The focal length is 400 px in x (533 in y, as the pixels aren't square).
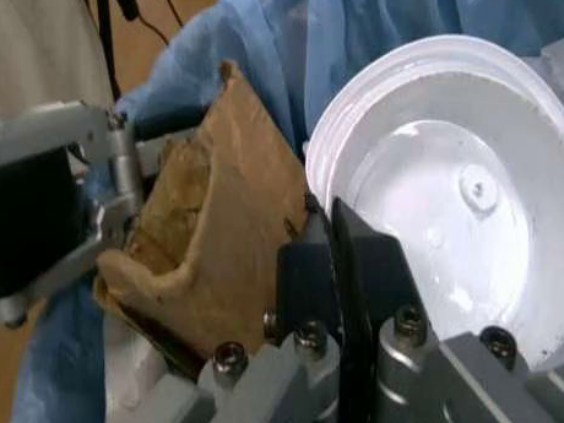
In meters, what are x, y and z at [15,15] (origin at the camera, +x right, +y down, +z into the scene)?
(-0.377, -0.208, 0.563)

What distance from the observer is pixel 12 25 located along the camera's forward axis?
22.33 inches

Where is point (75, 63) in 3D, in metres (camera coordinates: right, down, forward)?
(-0.339, -0.183, 0.654)

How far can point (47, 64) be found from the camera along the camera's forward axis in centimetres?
62.2

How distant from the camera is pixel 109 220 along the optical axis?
0.20 meters

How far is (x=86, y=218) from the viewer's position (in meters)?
0.20

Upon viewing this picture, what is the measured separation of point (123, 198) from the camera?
198mm

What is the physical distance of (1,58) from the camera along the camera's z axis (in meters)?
0.58

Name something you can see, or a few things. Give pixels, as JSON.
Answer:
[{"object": "white round lid", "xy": [470, 204]}, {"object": "torn cardboard", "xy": [207, 236]}]

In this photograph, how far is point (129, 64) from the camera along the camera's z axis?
1.59 metres

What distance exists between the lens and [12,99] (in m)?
0.62
